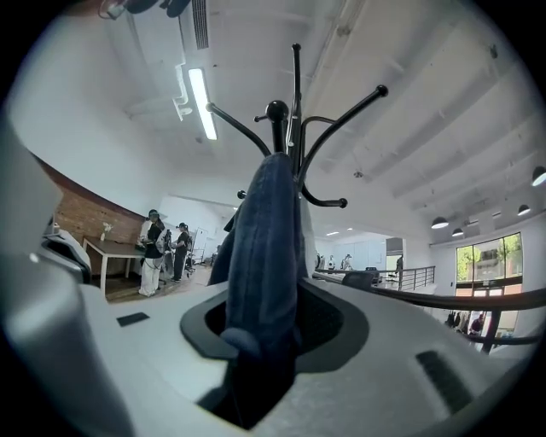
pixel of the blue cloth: x=265, y=239
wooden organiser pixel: no wooden organiser visible
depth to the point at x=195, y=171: 313 centimeters
